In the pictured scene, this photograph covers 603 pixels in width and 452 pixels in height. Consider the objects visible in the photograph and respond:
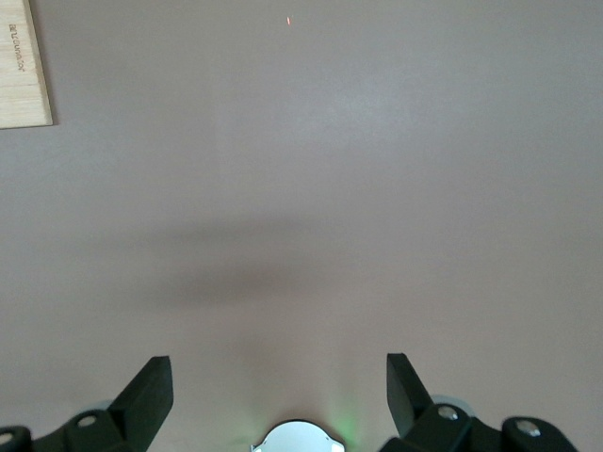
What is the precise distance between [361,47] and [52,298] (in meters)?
0.723

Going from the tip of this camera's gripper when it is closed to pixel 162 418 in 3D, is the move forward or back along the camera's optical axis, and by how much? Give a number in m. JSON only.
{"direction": "back", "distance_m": 0.027}

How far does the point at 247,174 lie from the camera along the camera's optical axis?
0.636 metres

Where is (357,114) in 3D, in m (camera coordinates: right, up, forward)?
(0.090, 0.190, 0.612)

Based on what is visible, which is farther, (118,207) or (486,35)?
(118,207)

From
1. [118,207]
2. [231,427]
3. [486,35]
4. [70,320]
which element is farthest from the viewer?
[231,427]

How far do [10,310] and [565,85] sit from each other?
1.078 meters

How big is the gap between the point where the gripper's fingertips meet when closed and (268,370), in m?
0.599

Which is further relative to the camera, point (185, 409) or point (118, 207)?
point (185, 409)

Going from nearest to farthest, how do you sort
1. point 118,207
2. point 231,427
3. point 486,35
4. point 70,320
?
point 486,35, point 118,207, point 70,320, point 231,427

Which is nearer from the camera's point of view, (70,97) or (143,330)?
(70,97)

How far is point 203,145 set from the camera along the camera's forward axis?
0.626 m

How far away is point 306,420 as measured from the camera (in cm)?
73.9

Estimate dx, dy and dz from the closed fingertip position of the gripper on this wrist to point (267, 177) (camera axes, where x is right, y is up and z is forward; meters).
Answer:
(-0.053, 0.147, 0.473)

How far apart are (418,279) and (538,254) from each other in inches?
8.69

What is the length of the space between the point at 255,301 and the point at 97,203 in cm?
33.6

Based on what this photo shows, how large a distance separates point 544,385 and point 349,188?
55.6 cm

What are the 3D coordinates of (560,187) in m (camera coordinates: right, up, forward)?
(0.449, 0.070, 0.633)

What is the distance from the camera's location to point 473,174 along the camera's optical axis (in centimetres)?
63.0

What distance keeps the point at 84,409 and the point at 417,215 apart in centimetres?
77.0

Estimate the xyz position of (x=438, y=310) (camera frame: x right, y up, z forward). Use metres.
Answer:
(0.254, -0.156, 0.684)

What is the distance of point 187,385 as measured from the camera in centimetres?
72.6

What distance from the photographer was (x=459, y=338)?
697 millimetres

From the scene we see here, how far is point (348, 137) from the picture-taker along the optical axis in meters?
0.620

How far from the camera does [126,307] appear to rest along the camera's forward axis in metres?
0.692

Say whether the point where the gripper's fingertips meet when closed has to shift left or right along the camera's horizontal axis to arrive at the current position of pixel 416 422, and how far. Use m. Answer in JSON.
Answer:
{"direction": "right", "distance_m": 0.043}

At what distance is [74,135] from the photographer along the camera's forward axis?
0.624 meters
